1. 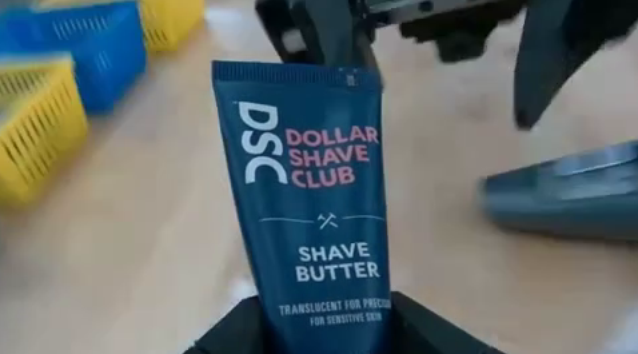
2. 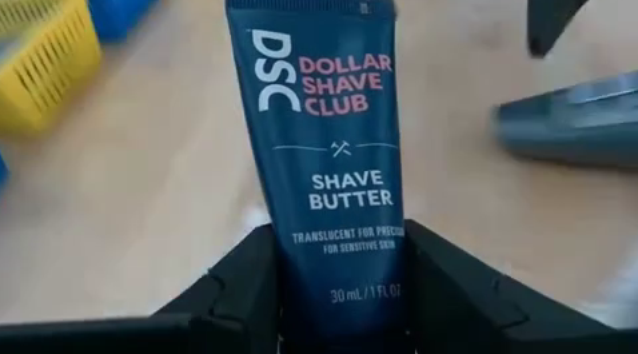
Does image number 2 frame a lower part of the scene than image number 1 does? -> yes
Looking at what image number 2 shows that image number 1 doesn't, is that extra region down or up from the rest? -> down
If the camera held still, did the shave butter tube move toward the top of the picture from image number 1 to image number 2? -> yes
